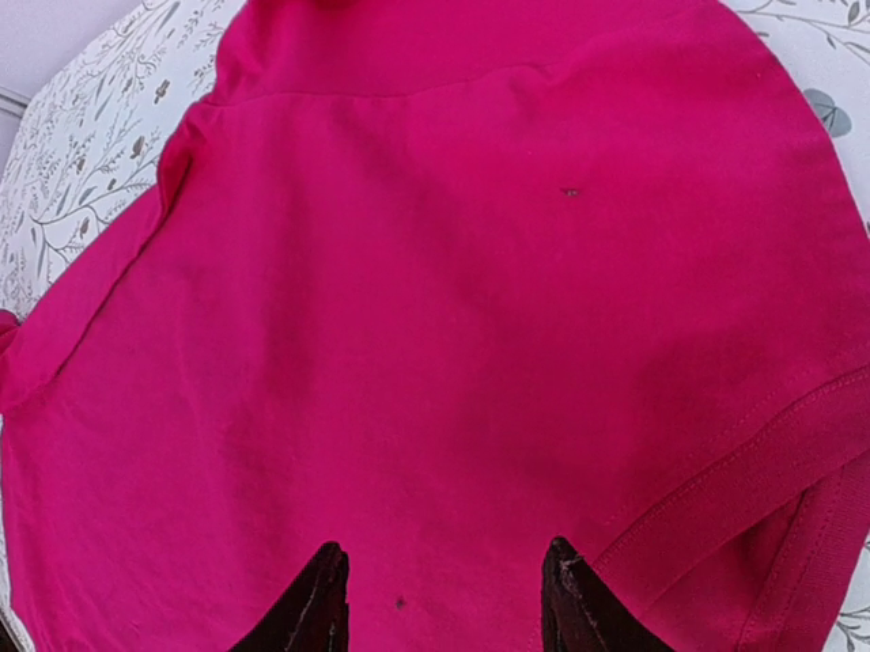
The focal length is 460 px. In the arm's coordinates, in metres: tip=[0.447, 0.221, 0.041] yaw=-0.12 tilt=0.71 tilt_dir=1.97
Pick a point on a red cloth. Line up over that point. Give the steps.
Red cloth: pixel (481, 279)
Where the gripper would land: (483, 529)
Gap right in the image ≈ 0.002 m
Gap up in the image ≈ 0.069 m
Image right, in the arm's axes = (cos(yaw), sin(yaw)) = (cos(-0.12), sin(-0.12)) = (0.993, -0.120)
Image up, in the arm's axes = (-sin(yaw), cos(yaw)) = (0.120, 0.993)
Move = gap right × image right + gap up × image up = 0.002 × (0.993, -0.120) + 0.069 × (0.120, 0.993) = (0.010, 0.068) m
New position = tip + move = (0.447, 0.221) + (0.010, 0.068) = (0.457, 0.289) m
Length of the move = √(0.010² + 0.068²) = 0.069 m
Already lined up (within 0.02 m)? 0.069 ≥ 0.02, so no
